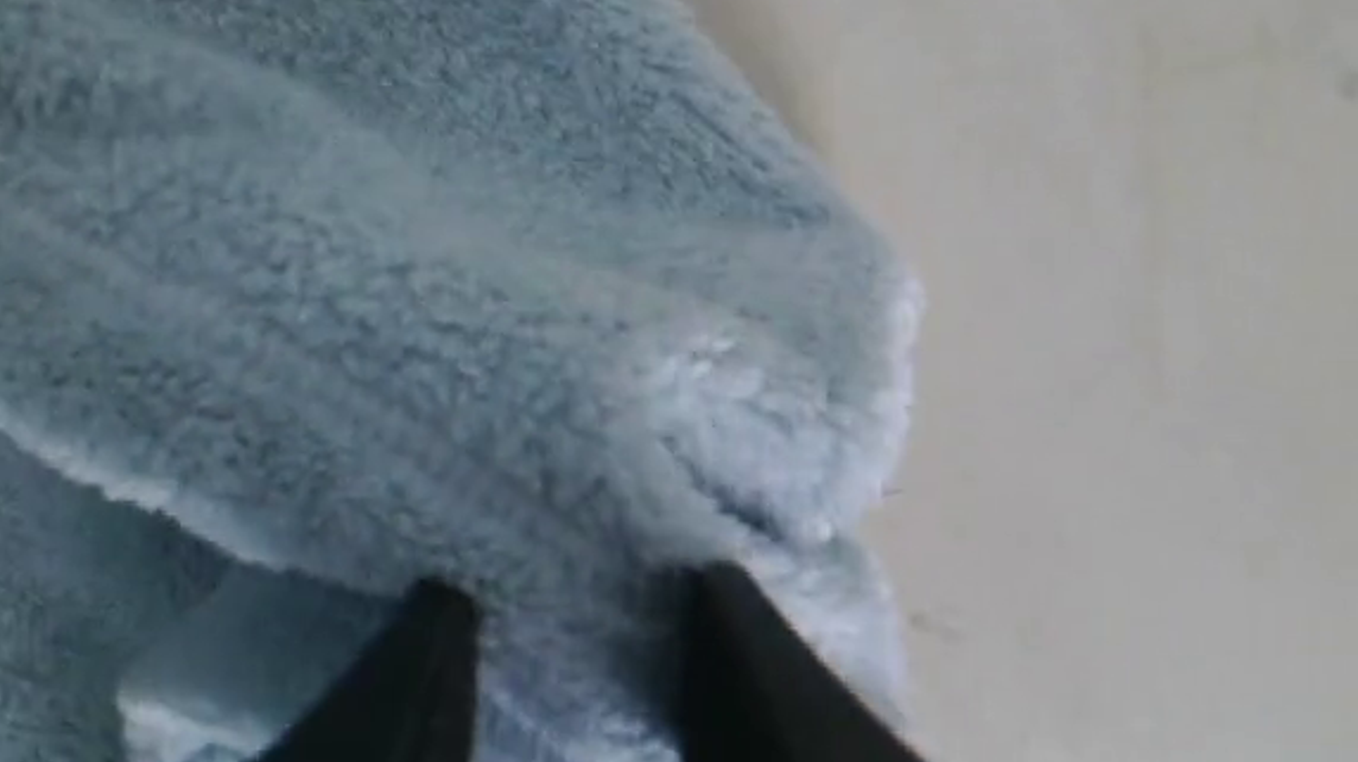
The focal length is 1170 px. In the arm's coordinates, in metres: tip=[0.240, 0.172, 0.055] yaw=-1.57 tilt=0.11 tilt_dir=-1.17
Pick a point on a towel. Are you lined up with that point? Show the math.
Towel: pixel (312, 226)
Spot straight below the gripper: (588, 644)
Offset right in the image ≈ -0.029 m
Offset up in the image ≈ 0.039 m
Image right, in the arm's axes = (cos(yaw), sin(yaw)) = (cos(-1.57), sin(-1.57)) = (0.001, -1.000)
Image up, in the arm's axes = (-sin(yaw), cos(yaw)) = (1.000, 0.001)
Move = offset right × image right + offset up × image up = -0.029 × (0.001, -1.000) + 0.039 × (1.000, 0.001) = (0.039, 0.029) m
Goal = tip + move = (0.240, 0.172) + (0.039, 0.029) = (0.279, 0.201) m
Length of the move = √(0.039² + 0.029²) = 0.049 m
Lined up (within 0.02 m)? 0.049 ≥ 0.02, so no
